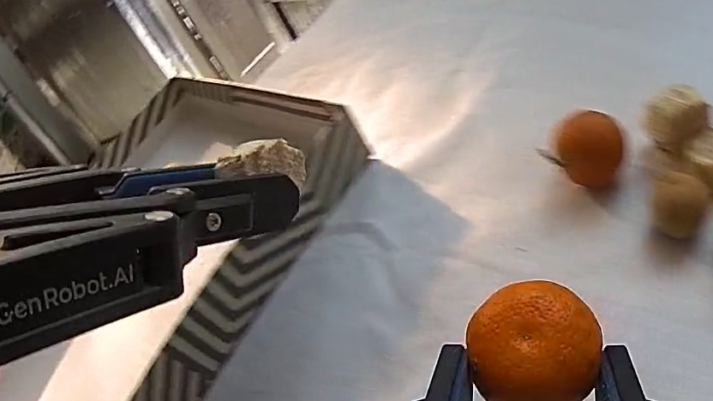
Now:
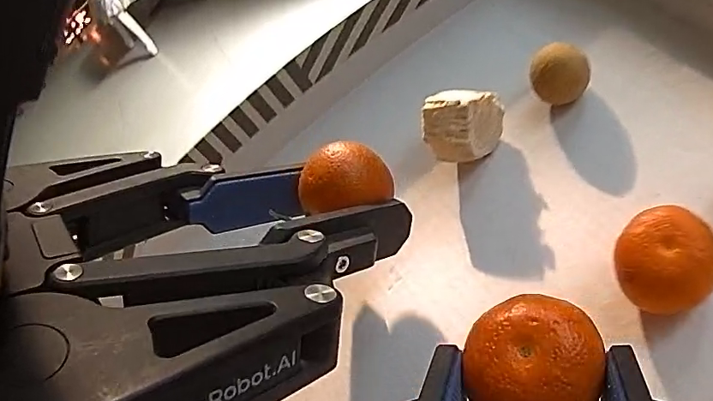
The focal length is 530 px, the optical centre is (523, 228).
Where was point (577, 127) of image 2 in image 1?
hidden
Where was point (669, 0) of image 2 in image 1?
[235, 113]
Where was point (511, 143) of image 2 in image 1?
hidden
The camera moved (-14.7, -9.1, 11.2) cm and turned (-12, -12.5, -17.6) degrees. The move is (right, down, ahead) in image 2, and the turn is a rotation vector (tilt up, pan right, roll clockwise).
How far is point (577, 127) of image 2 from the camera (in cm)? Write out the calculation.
Same point in image 1: hidden, so can't triangulate
Depth: about 19.9 cm
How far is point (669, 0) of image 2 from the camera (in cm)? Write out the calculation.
Same point in image 1: (235, 113)
Lens distortion: too large to triangulate
Depth: about 20.8 cm
